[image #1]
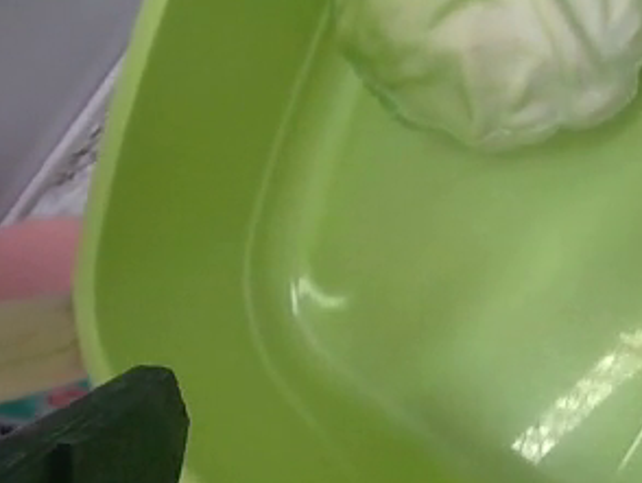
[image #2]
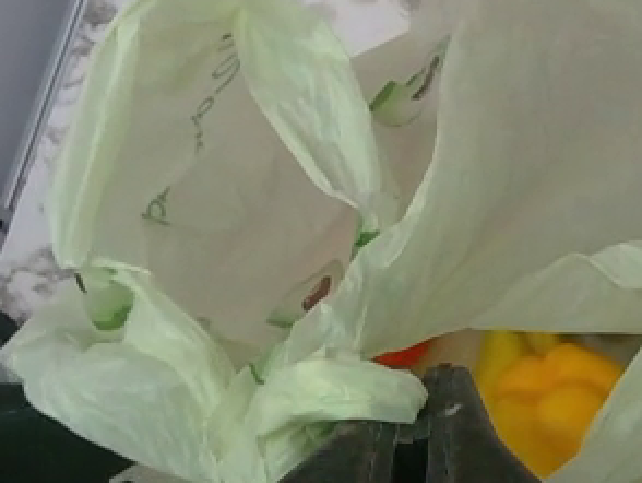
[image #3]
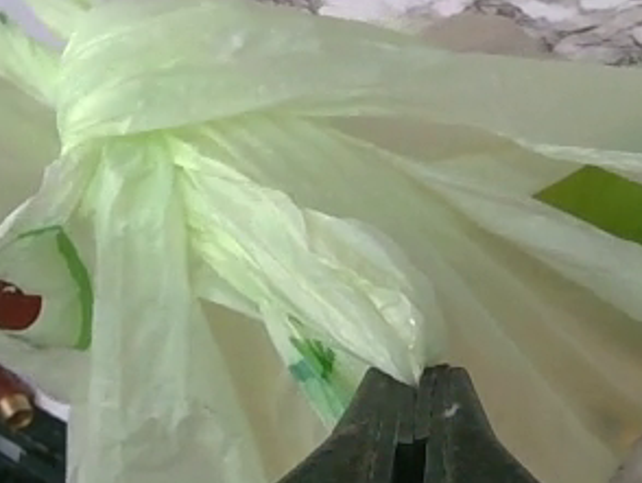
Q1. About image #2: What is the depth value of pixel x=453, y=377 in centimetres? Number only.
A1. 13.3

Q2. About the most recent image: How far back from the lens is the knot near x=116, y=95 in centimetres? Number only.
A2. 16.8

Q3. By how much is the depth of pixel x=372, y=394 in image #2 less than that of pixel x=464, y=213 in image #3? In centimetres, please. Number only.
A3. 6.7

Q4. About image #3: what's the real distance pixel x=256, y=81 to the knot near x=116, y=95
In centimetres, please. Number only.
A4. 2.6

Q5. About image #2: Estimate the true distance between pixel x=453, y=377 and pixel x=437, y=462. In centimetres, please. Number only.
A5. 3.7

